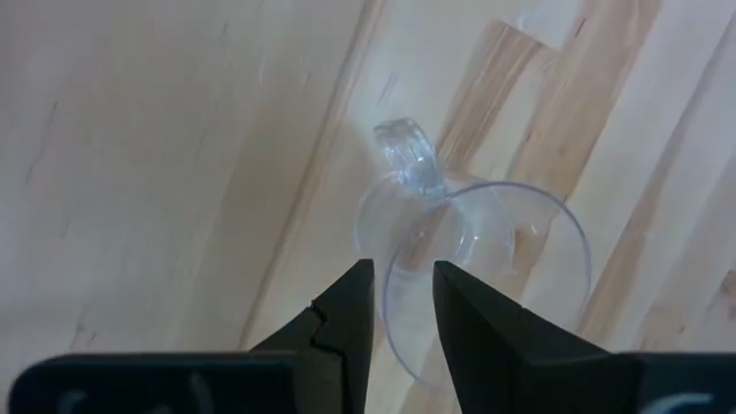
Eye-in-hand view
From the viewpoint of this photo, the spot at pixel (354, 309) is 7.3cm away.
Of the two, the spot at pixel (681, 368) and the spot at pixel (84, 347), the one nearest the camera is the spot at pixel (681, 368).
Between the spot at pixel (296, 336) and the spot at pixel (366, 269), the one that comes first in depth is the spot at pixel (296, 336).
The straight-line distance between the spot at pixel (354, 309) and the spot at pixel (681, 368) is 5.1cm.
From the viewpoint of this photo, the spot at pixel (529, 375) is 5.5cm away.
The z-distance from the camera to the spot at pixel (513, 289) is 21.8cm.
